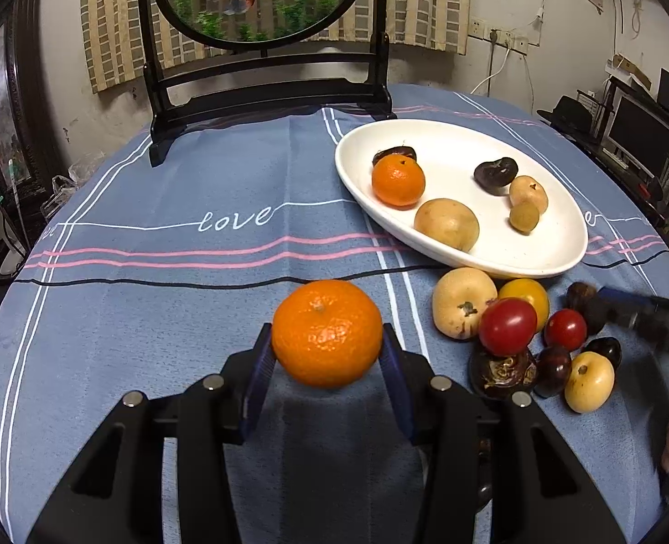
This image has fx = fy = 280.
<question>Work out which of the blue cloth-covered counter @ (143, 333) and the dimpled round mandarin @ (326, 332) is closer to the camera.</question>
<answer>dimpled round mandarin</answer>
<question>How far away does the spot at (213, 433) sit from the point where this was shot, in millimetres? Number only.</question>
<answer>57</answer>
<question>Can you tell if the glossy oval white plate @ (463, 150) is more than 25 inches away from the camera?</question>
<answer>no</answer>
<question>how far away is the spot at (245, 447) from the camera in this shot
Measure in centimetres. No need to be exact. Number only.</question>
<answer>11</answer>
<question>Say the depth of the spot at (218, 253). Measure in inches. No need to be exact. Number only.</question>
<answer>7</answer>
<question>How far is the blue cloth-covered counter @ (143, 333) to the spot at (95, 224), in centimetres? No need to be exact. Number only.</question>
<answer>16</answer>
